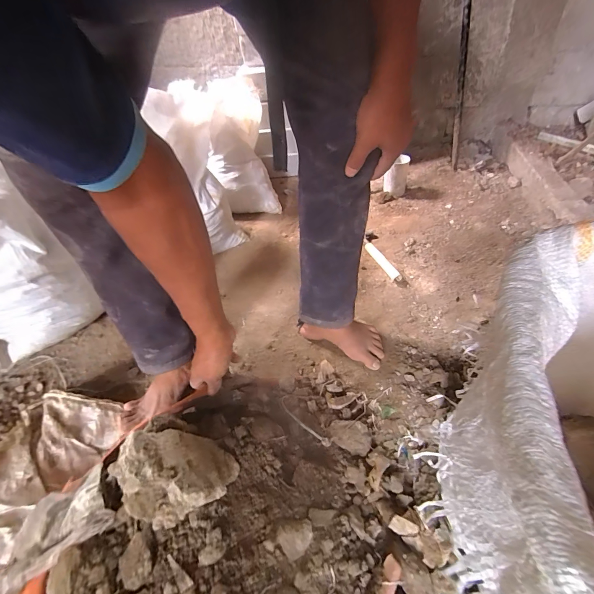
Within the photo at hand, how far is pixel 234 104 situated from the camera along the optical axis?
3.548 ft

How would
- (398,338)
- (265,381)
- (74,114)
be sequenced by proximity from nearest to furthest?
(74,114), (265,381), (398,338)

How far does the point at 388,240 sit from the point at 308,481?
0.770 metres

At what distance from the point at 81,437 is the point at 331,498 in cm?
46.0

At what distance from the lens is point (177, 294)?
437 millimetres

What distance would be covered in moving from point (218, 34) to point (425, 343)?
4.678 feet

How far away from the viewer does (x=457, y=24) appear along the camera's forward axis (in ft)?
3.559

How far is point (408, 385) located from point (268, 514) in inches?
14.33

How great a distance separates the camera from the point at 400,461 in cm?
53.3

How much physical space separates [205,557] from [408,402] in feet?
1.382

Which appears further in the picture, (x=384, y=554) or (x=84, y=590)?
(x=384, y=554)

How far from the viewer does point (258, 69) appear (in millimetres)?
1221

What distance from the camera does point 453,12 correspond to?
108.1 cm

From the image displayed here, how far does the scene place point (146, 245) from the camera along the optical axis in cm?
36.9

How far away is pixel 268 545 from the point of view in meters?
0.397

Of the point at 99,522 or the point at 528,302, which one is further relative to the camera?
the point at 99,522

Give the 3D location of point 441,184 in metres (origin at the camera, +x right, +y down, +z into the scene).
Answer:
(0.575, -0.445, 1.191)

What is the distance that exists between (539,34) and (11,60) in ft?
5.266

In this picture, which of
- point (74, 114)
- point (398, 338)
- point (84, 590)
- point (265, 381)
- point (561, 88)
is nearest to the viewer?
point (74, 114)

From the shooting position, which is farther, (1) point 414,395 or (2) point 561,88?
(2) point 561,88

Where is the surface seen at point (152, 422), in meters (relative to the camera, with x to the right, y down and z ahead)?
(-0.199, 0.175, 0.461)

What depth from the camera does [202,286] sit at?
0.434 metres

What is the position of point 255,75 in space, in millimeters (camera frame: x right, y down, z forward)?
(-144, -801, 1144)
